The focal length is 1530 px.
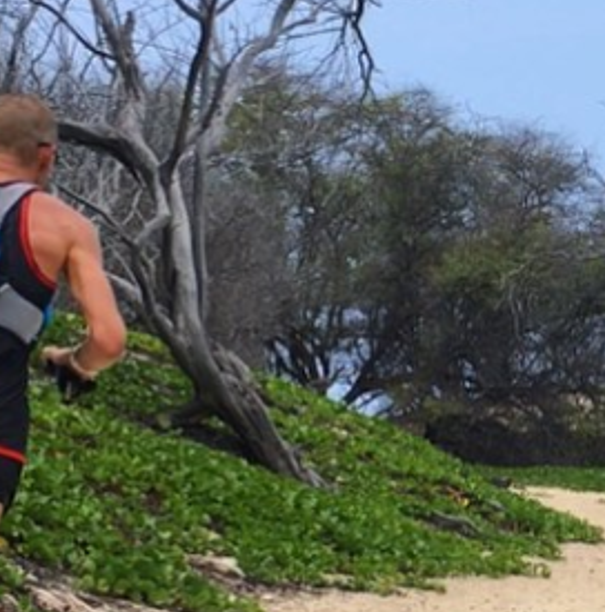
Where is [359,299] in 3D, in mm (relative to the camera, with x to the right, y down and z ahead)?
(1389, -158, 38029)

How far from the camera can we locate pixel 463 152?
3838cm

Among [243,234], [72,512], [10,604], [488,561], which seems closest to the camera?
[10,604]

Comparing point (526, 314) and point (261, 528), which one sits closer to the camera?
point (261, 528)

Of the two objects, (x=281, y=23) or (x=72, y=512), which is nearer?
(x=72, y=512)

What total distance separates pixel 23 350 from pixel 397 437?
1830cm

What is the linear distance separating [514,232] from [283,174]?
233 inches

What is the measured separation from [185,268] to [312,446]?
11.4 feet

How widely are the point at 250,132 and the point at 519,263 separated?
300 inches

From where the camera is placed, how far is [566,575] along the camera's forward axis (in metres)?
15.2

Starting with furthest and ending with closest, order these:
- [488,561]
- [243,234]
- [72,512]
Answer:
[243,234], [488,561], [72,512]

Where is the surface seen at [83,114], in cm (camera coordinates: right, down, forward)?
(-280, -245, 1954)

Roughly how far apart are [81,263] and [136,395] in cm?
1389

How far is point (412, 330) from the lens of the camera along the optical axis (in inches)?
1502

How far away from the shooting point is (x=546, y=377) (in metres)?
36.3

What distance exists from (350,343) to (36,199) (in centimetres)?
3512

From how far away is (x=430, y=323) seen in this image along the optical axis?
3725cm

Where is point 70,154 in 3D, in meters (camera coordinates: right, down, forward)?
(-3.03, -1.98, 19.90)

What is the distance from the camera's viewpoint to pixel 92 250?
4.14 meters

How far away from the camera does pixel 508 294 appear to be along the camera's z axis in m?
32.4

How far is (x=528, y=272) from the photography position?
33270 mm

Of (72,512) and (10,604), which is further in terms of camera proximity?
(72,512)

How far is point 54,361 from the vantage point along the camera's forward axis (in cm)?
417
